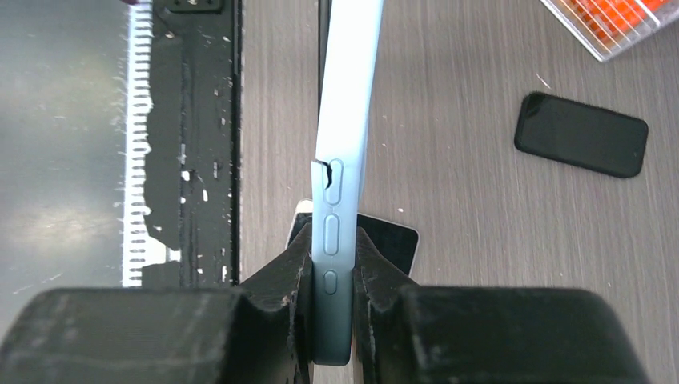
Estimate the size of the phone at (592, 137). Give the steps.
Actual size: about 15.4 cm
Opposite edges: (519, 118), (644, 152)
Size in pixels = sqrt((644 - 519)^2 + (152 - 118)^2) = 130 px
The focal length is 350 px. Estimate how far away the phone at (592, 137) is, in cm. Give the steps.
Depth = focal length * actual size / size in pixels = 350 * 15.4 / 130 = 41.5 cm
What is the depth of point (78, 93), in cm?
42.1
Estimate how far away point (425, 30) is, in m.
0.43
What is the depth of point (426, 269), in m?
0.41
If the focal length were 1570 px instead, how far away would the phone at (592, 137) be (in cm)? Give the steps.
Depth = focal length * actual size / size in pixels = 1570 * 15.4 / 130 = 186.0 cm
